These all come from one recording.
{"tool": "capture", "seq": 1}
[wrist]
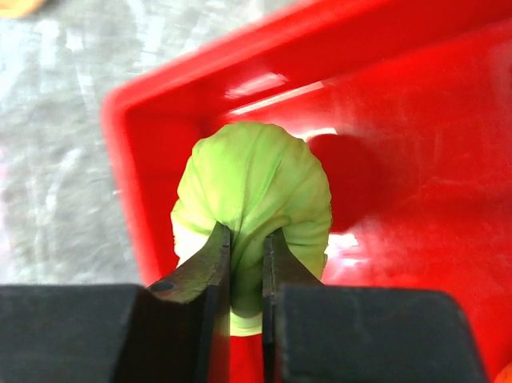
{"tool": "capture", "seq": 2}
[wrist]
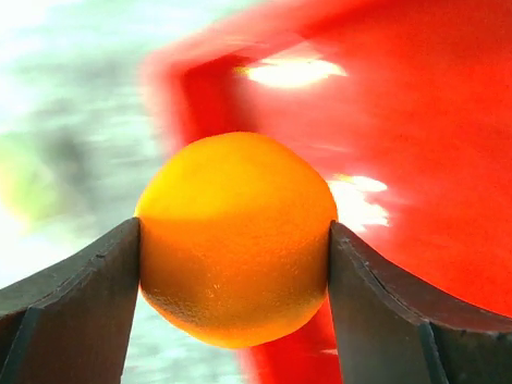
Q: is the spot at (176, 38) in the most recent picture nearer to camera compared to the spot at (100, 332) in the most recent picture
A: no
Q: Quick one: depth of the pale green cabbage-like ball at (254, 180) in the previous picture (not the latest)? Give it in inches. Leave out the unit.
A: 5.1
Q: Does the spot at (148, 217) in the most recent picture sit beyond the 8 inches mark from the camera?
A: no
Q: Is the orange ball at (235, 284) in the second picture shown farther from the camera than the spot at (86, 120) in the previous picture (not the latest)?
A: no
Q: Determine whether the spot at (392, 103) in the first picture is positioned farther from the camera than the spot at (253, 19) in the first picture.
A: no
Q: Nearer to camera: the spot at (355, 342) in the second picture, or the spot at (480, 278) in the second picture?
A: spot at (355, 342) in the second picture
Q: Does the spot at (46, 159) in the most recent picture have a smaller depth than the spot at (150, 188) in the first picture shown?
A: no
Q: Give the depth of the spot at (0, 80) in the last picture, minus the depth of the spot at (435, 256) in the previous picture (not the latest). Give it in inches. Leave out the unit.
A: 9.0
